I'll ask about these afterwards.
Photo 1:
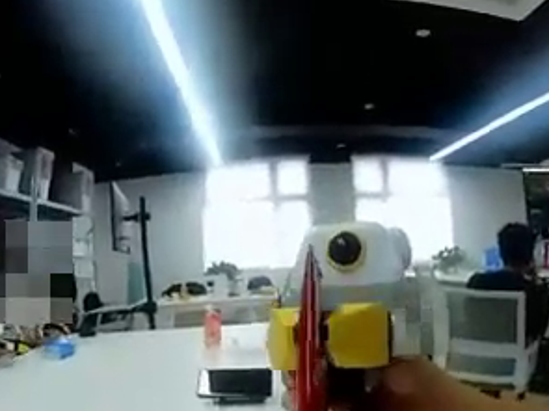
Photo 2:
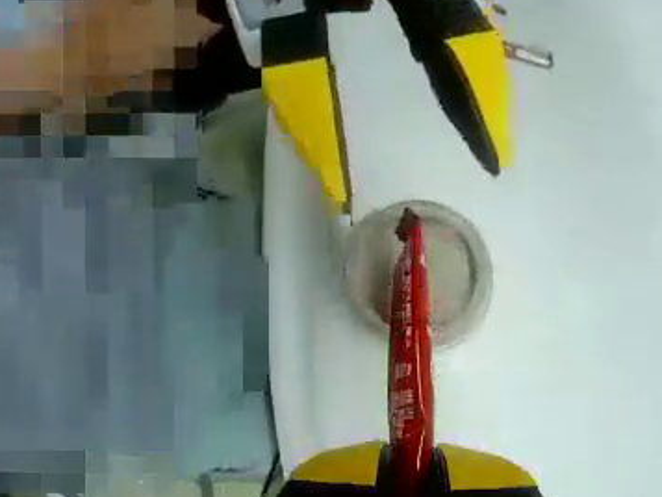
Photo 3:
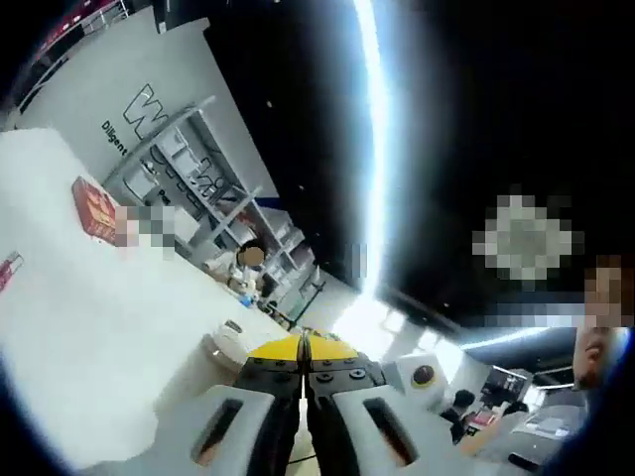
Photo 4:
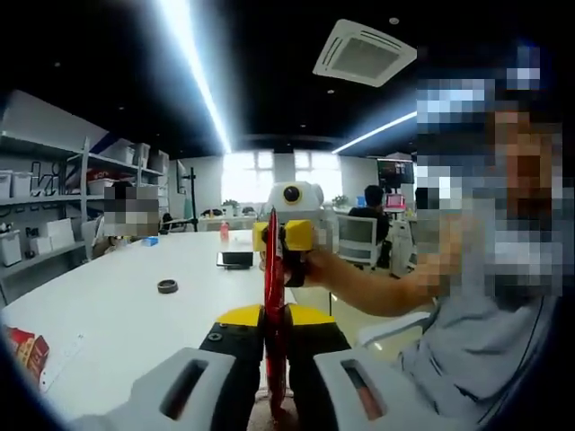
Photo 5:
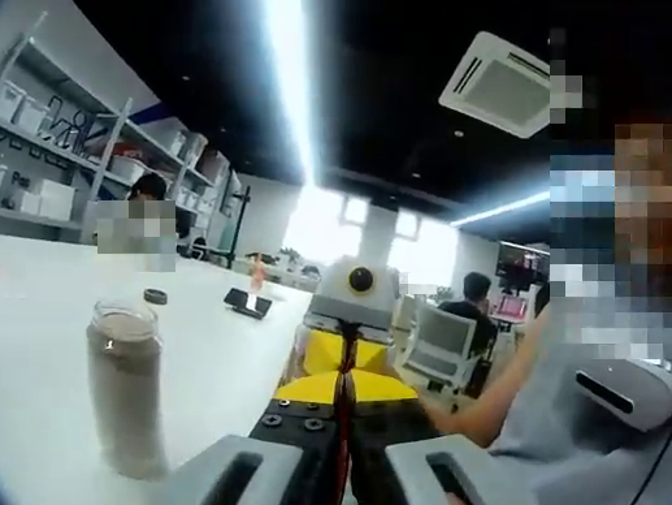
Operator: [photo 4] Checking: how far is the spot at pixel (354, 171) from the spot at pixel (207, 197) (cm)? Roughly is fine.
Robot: 454
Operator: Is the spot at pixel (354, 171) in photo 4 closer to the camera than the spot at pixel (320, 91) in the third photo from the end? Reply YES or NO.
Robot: NO
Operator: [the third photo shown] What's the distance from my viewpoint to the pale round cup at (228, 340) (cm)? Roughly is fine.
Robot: 23
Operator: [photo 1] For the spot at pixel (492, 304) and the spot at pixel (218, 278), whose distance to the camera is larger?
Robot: spot at pixel (218, 278)
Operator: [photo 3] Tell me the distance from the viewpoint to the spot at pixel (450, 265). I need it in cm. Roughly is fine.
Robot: 251
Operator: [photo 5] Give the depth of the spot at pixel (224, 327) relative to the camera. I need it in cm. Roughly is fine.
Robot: 70
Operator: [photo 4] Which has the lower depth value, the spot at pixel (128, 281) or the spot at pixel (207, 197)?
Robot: spot at pixel (128, 281)
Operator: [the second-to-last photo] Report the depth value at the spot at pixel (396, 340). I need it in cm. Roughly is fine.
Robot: 39
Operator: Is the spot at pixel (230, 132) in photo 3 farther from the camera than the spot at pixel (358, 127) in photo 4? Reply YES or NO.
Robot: NO
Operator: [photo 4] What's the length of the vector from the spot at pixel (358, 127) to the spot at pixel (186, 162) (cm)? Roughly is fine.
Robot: 472
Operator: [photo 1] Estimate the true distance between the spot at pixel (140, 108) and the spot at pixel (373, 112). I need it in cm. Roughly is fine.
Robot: 243
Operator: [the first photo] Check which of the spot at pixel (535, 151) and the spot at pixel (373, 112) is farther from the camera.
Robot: spot at pixel (535, 151)
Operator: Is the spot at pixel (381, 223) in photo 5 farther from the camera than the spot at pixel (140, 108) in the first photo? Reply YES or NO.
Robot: YES
